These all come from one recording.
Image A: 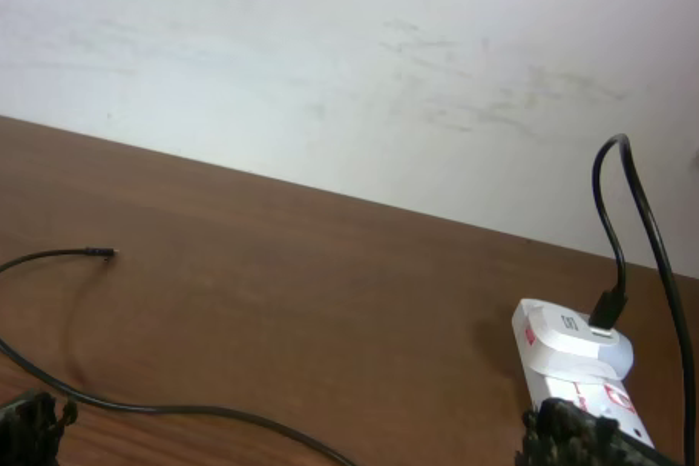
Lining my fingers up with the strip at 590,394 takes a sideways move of 0.20 m to the right.
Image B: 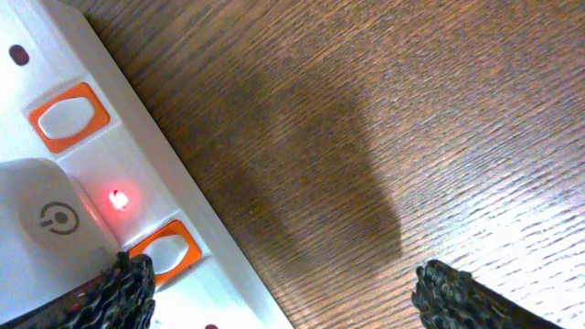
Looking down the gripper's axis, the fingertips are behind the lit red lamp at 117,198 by 0.01 m.
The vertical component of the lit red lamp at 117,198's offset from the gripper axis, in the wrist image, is 0.02 m up.
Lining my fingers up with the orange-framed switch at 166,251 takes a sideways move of 0.04 m to the left.
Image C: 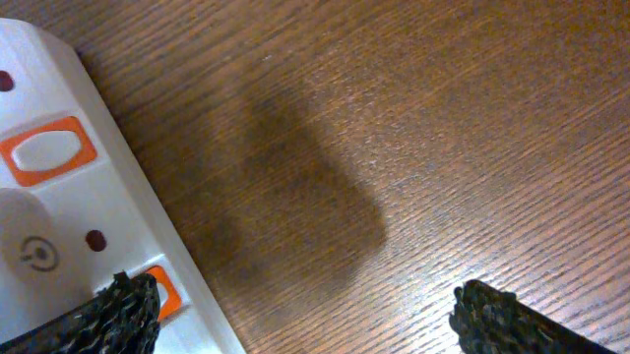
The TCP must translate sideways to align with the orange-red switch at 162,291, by 0.05 m to the left.
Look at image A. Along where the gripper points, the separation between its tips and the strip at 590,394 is 0.19 m.
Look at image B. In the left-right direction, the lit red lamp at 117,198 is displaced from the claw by 0.06 m to the left.
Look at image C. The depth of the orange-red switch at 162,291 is 0.10 m.
